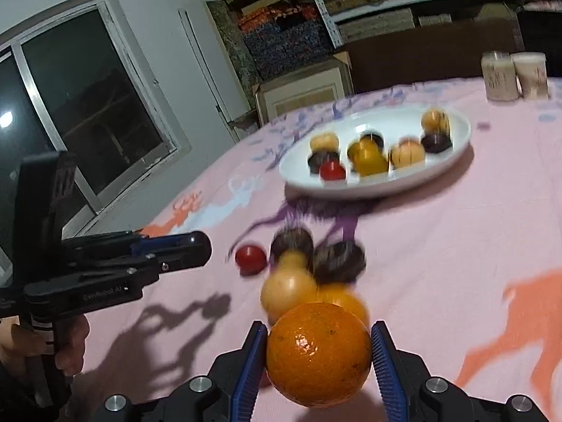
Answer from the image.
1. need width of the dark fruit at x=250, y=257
Around 3.0 cm
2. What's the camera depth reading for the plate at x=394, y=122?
Around 42.9 cm
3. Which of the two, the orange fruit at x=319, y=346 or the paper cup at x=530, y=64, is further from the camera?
The paper cup
